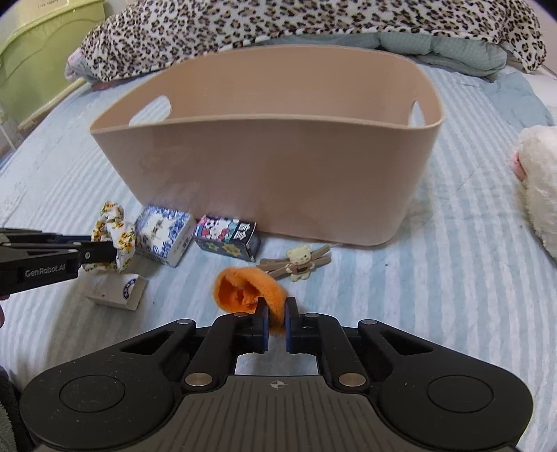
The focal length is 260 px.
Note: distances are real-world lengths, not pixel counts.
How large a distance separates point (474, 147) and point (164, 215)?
38.8 centimetres

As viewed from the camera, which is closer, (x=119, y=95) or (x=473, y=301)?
(x=473, y=301)

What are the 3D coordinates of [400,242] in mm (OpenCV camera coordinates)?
(102, -1, 201)

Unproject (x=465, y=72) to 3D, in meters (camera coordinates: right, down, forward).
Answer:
(0.501, -0.458, 0.440)

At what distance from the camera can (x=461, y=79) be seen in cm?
39.9

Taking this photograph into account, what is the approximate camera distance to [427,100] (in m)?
0.152

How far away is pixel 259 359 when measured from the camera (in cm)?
16.4

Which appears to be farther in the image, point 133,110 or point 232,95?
point 232,95

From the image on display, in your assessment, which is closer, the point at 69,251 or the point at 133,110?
the point at 69,251

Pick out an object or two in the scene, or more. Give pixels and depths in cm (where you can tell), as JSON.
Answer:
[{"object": "small white box", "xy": [116, 290], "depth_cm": 18.9}, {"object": "orange scrunchie", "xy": [247, 290], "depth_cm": 13.9}, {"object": "green bin", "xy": [38, 58]}, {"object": "cartoon box", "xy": [226, 236], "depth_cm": 19.6}, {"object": "white plush toy", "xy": [539, 187]}, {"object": "blue-white box", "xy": [163, 234], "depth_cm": 21.2}]

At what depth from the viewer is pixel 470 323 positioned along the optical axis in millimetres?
153

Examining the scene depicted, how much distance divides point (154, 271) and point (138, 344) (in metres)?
0.158

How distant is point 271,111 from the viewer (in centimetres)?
30.9

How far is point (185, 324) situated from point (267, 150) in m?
0.099

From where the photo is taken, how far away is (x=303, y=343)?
0.290 feet

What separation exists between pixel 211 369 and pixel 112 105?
27.5 centimetres

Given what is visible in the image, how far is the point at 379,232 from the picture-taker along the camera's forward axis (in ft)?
0.595

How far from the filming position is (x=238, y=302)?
14.6cm
